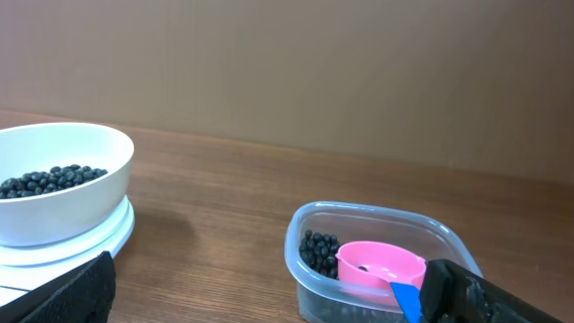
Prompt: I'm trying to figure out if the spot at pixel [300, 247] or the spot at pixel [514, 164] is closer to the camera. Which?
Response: the spot at pixel [300, 247]

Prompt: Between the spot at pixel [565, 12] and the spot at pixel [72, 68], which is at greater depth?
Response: the spot at pixel [72, 68]

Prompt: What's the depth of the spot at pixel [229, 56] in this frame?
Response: 22.7 inches

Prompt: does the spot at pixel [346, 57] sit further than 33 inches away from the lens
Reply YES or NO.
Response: NO

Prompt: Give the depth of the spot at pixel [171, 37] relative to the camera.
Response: 22.3 inches

